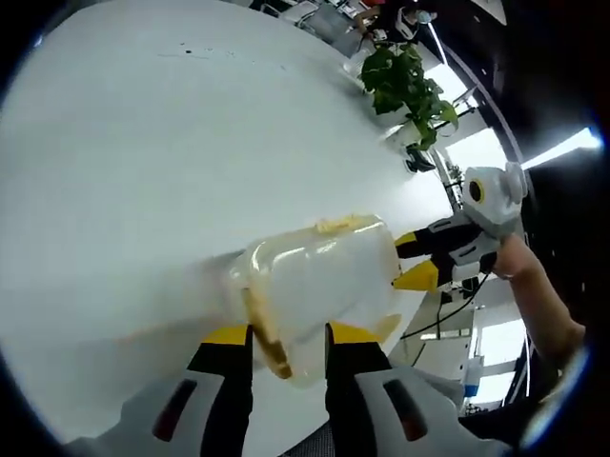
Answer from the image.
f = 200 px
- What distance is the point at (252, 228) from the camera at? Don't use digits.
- one hundred ninety-two millimetres
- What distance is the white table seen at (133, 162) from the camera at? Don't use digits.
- one hundred thirty millimetres
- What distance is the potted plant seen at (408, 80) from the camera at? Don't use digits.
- three hundred eighty-five millimetres
